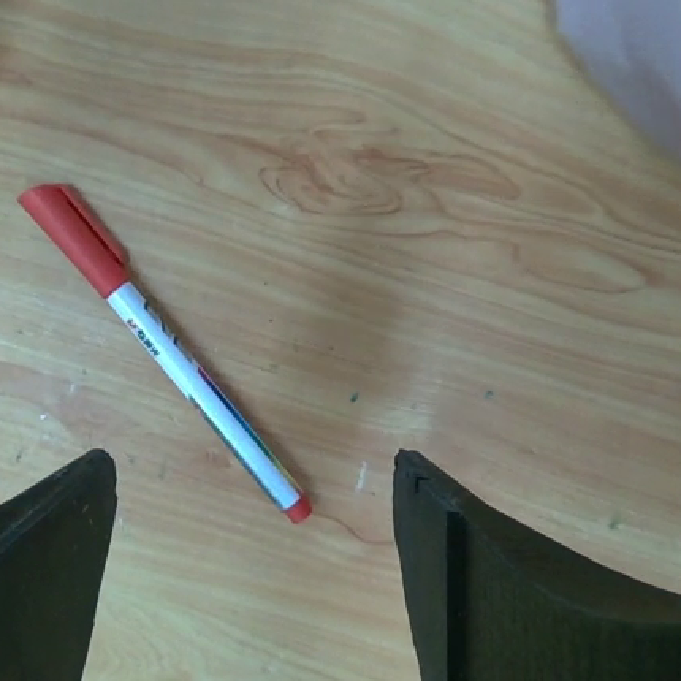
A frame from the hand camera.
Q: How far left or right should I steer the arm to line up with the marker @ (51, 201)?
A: 0.067 m left, approximately.
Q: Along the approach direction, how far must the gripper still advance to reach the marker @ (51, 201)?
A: 0.099 m along the approach axis.
